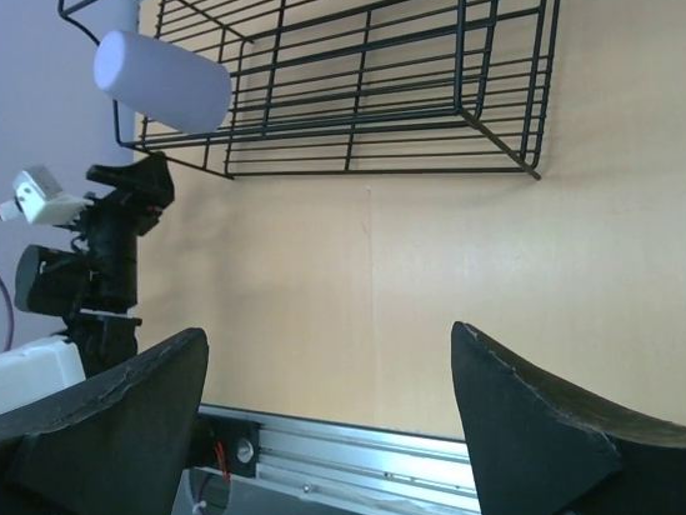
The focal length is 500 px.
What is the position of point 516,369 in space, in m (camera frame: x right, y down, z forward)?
(0.037, 0.024, 0.104)

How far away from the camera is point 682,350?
358 millimetres

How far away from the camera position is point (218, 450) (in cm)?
63.7

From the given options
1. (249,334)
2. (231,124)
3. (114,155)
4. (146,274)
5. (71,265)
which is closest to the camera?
(71,265)

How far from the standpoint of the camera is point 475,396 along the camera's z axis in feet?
0.40

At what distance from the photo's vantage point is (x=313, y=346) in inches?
22.59

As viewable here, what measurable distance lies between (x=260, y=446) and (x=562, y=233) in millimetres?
431

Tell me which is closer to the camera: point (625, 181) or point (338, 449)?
point (625, 181)

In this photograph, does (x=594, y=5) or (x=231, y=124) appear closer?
(x=594, y=5)

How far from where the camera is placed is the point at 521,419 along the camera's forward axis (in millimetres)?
89

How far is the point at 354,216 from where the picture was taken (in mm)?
559

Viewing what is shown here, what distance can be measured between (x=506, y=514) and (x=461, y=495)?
0.39m

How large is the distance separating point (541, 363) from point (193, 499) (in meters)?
0.52

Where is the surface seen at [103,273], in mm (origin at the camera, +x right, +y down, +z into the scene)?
(-265, 17, 543)

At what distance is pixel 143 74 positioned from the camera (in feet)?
1.39

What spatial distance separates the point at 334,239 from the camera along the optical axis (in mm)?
573

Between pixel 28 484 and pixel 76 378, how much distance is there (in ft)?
1.64
